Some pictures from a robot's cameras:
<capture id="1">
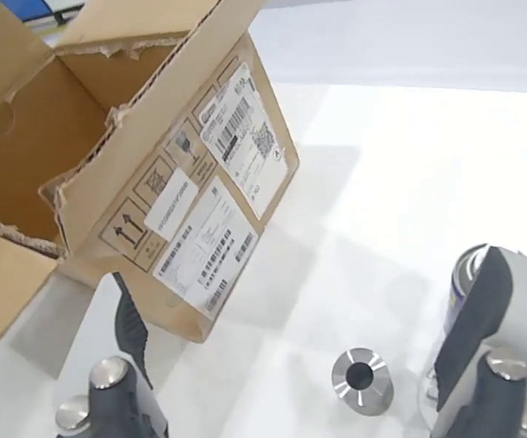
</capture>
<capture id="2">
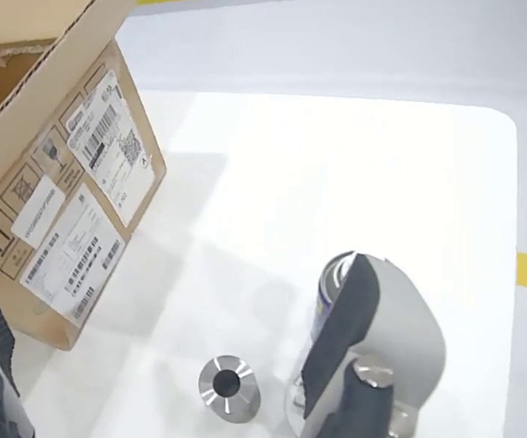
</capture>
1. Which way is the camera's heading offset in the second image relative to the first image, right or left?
Right.
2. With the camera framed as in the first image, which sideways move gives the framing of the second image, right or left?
Right.
